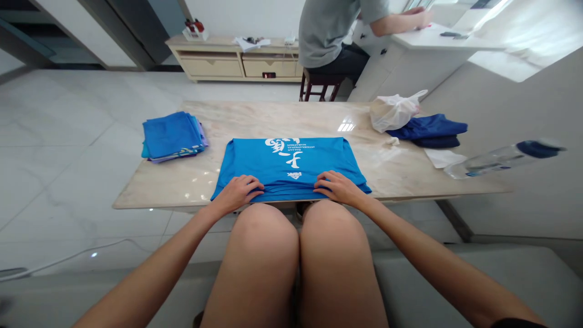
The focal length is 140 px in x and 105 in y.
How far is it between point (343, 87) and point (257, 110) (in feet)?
2.765

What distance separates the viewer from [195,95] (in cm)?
185.2

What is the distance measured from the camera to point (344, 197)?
37.6 cm

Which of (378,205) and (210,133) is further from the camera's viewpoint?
(210,133)

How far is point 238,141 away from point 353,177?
0.467 m

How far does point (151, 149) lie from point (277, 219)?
1.786ft

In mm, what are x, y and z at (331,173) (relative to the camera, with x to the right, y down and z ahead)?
(124, 34, 415)

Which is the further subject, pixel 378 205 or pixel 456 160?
pixel 456 160

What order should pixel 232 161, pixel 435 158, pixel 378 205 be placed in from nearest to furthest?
pixel 378 205 < pixel 232 161 < pixel 435 158

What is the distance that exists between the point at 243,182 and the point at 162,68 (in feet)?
8.536

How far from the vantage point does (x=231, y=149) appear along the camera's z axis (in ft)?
1.784

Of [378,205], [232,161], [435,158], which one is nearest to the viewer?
[378,205]

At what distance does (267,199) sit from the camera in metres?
0.438

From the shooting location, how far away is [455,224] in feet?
2.734

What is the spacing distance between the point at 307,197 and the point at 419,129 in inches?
23.86

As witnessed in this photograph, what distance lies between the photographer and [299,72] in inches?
64.37

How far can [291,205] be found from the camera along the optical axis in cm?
69.5

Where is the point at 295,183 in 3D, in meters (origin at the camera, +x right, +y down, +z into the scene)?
(0.020, 0.082, 0.458)

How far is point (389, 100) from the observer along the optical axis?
1.801ft

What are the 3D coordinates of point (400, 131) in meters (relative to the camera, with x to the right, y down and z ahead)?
(0.489, -0.192, 0.623)

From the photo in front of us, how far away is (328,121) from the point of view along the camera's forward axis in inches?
28.25

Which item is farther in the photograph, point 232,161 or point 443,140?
point 443,140

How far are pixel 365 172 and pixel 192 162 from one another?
0.657 meters
